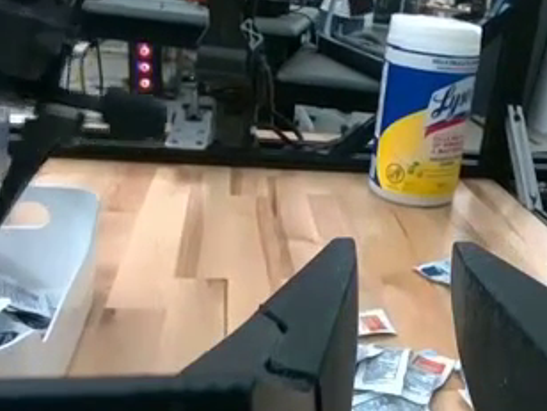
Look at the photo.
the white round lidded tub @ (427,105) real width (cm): 9.7
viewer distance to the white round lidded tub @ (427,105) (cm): 61.1
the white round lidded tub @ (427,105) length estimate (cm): 20.3
